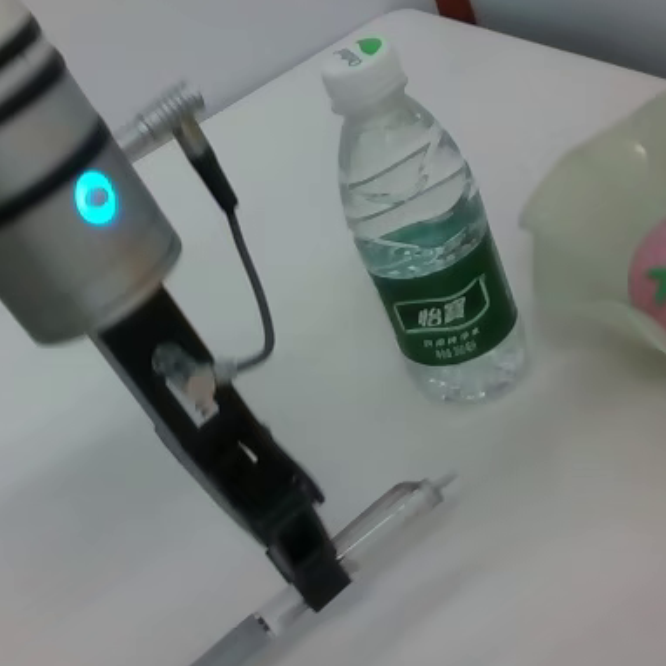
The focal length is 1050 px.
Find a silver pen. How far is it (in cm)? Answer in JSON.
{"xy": [405, 502], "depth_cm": 44.3}
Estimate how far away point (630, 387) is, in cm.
48.1
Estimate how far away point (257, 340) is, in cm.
63.3
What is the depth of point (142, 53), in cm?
89.8
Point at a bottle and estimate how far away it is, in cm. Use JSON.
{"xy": [417, 220], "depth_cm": 45.7}
